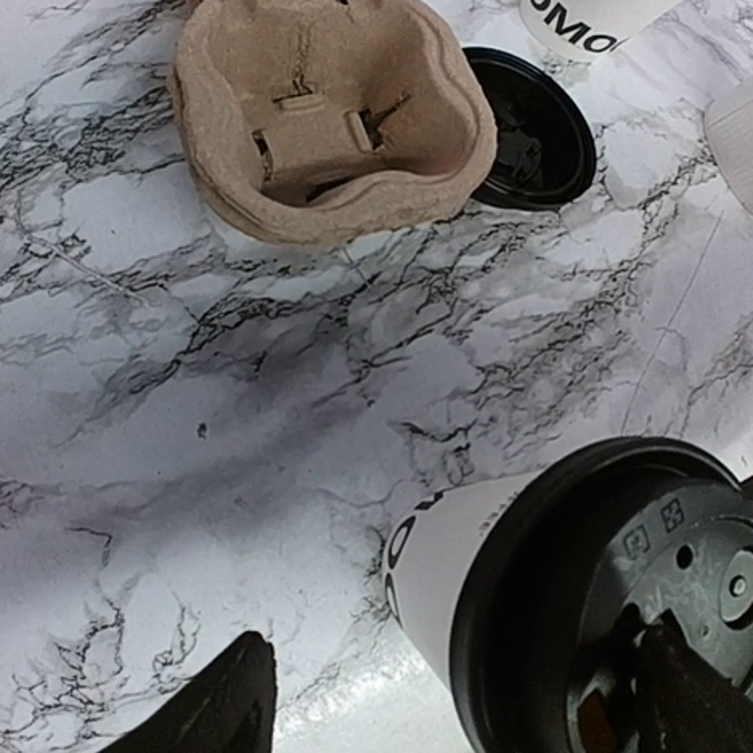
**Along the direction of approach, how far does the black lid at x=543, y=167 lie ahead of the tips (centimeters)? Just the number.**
20.6

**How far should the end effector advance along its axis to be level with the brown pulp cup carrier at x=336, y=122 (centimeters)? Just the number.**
15.9

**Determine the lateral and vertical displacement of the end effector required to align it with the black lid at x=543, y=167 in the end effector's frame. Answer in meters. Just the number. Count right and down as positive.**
(0.045, -0.077)

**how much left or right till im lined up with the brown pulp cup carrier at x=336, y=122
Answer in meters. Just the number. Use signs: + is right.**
-0.046

